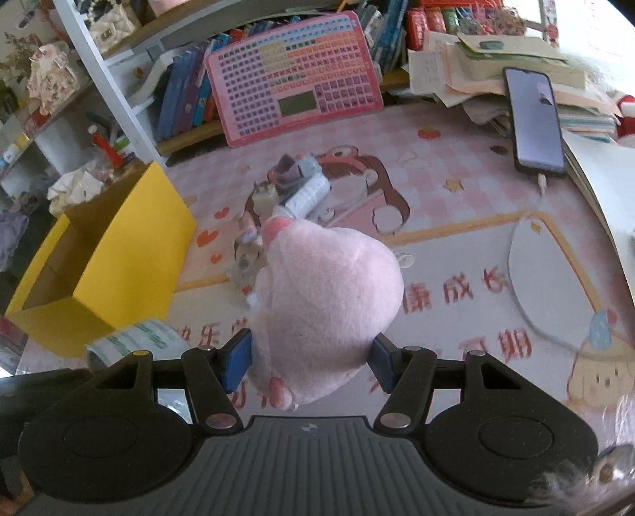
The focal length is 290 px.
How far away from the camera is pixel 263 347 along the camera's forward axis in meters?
0.125

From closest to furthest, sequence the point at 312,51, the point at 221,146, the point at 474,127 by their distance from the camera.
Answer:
the point at 474,127 → the point at 312,51 → the point at 221,146

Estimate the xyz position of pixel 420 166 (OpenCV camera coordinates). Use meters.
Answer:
(0.148, -0.126, 0.349)

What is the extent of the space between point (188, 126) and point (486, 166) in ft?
2.084

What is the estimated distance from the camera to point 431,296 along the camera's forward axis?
235mm

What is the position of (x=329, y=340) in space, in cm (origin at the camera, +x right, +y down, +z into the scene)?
(0.9, 3.1, 11.8)

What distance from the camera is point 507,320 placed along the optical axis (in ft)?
0.648

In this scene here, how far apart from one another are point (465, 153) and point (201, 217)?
390 mm

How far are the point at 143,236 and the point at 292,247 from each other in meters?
0.244

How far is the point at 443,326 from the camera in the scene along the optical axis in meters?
0.215

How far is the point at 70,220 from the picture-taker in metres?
0.388

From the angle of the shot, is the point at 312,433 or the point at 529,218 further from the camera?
the point at 529,218

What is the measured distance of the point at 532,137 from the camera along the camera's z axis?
261mm

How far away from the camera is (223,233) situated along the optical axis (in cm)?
37.7

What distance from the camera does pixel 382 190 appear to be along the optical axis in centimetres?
34.0

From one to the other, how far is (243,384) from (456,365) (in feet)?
0.638

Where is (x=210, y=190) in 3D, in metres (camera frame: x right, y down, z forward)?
(-0.160, -0.123, 0.466)

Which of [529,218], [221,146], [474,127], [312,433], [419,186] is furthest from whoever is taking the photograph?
[221,146]

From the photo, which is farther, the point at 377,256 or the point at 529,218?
the point at 529,218

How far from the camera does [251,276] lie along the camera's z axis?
0.954ft

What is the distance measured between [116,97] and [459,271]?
69.5cm

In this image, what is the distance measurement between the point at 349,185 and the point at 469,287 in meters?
0.200

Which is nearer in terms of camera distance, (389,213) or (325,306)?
(325,306)
